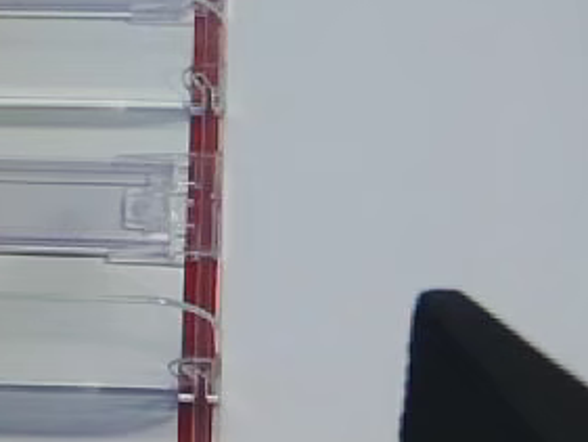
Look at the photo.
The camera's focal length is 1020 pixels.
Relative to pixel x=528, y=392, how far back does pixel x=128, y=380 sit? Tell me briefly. The gap is 21 centimetres.
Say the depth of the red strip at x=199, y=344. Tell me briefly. Maybe 32 centimetres.
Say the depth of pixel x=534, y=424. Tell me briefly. Approximately 9 centimetres.
